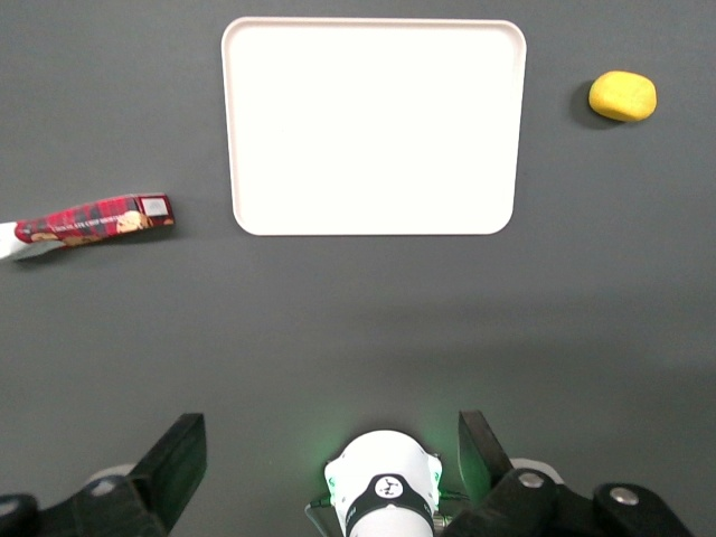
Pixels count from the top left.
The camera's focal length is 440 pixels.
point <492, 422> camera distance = 68 cm
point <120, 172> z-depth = 58 cm
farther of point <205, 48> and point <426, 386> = point <426, 386>
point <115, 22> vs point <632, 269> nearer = point <115, 22>
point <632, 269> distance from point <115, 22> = 77 cm
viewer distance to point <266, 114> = 56 cm
